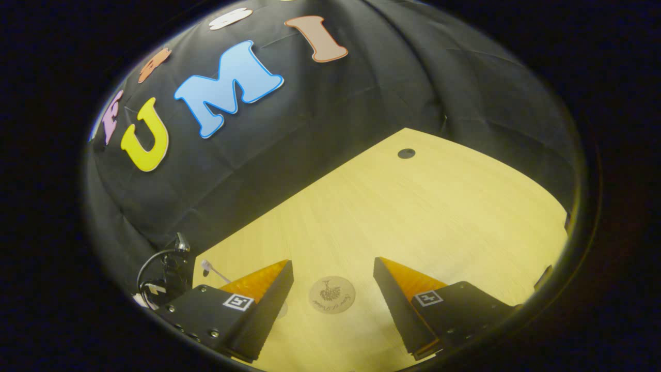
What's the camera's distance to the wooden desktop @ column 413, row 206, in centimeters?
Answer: About 31.2 centimeters from the camera.
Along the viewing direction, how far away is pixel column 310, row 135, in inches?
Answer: Pixel column 310, row 135 sits about 20.5 inches away.
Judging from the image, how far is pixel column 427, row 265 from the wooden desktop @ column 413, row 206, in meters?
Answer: I'd say 0.143 meters.
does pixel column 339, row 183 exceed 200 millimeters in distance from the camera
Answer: yes
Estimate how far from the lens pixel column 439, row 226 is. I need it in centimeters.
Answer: Close to 24.9 centimeters.
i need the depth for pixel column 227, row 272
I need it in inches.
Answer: The depth is 15.1 inches.
